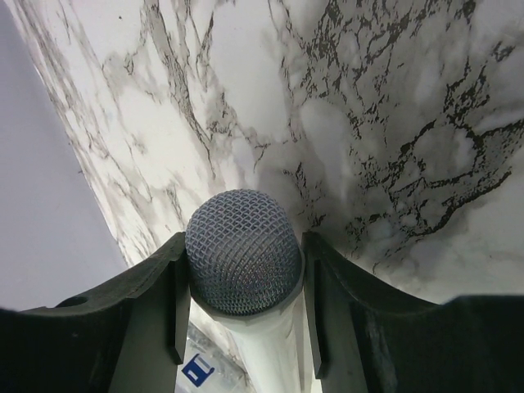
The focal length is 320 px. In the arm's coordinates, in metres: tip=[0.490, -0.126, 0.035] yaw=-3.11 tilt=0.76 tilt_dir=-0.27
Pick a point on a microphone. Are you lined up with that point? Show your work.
Microphone: pixel (244, 254)
Where the gripper would land if it went straight down: (279, 218)
Error right in the image ≈ 0.017 m (measured in the arm's xy plane; from this camera angle, the point appears left of the landing spot)
Error up in the image ≈ 0.019 m (measured in the arm's xy plane; from this camera angle, the point appears below the landing spot)
Image right, in the arm's axes = (cos(yaw), sin(yaw)) = (cos(-3.11), sin(-3.11)) = (-1.000, -0.032)
Image up, in the arm's axes = (-sin(yaw), cos(yaw)) = (0.032, -1.000)
Move = error right × image right + error up × image up = 0.017 × (-1.000, -0.032) + 0.019 × (0.032, -1.000) = (-0.016, -0.020) m
Goal = tip + move = (0.490, -0.126) + (-0.016, -0.020) = (0.474, -0.146) m
Distance to move = √((-0.016)² + (-0.020)²) = 0.026 m
Lined up (within 0.02 m)? 0.026 ≥ 0.02, so no
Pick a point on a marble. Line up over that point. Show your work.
Marble: pixel (372, 114)
Where the gripper would land if it went straight down: (279, 218)
Error right in the image ≈ 0.036 m
Error up in the image ≈ 0.066 m
Image right, in the arm's axes = (cos(yaw), sin(yaw)) = (cos(-3.11), sin(-3.11)) = (-1.000, -0.032)
Image up, in the arm's axes = (-sin(yaw), cos(yaw)) = (0.032, -1.000)
Move = error right × image right + error up × image up = 0.036 × (-1.000, -0.032) + 0.066 × (0.032, -1.000) = (-0.034, -0.067) m
Goal = tip + move = (0.490, -0.126) + (-0.034, -0.067) = (0.456, -0.193) m
Distance to move = √((-0.034)² + (-0.067)²) = 0.075 m
Lined up before moving (within 0.02 m)? 0.075 ≥ 0.02, so no
